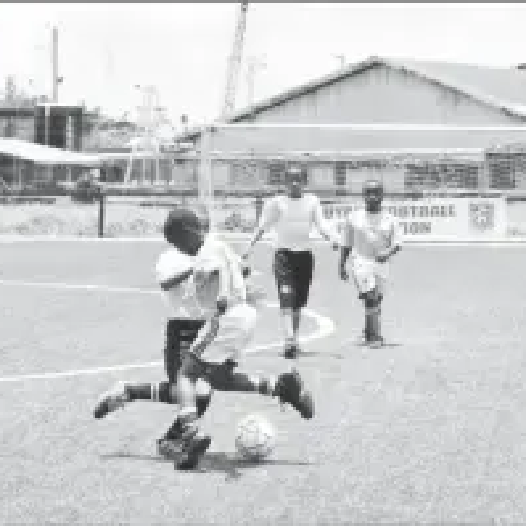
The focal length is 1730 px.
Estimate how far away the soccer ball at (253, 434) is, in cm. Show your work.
Edges: (255, 413), (255, 460)
True size ≈ 26.2 cm
Size in pixels = 460 - 413 = 47 px
Depth = focal length · true size / size in pixels = 1730 · 26.2 / 47 = 964.4 cm
